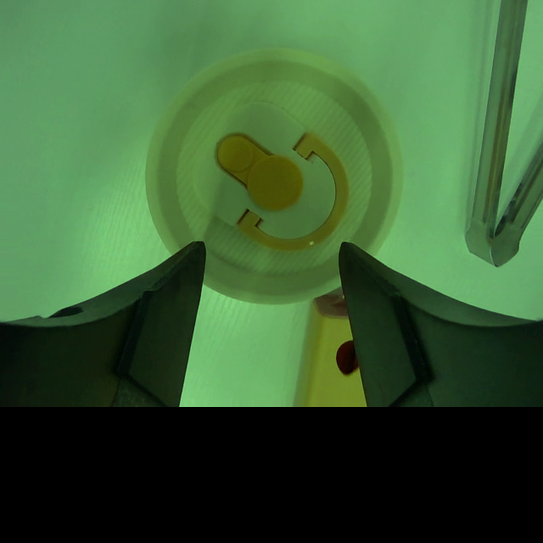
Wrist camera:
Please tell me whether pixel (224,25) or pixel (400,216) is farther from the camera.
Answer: Pixel (400,216).
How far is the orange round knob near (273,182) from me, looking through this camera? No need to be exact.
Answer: 146 mm.
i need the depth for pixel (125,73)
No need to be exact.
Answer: 195 mm.
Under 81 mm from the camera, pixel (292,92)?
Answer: No.
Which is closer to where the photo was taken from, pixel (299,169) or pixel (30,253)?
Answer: Pixel (299,169).
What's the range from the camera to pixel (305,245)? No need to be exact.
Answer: 156 mm.
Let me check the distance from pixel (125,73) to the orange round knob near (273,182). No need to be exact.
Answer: 121 mm.
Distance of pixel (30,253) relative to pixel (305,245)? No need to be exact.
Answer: 178 mm.
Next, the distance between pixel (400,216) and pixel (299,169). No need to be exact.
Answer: 115 mm.
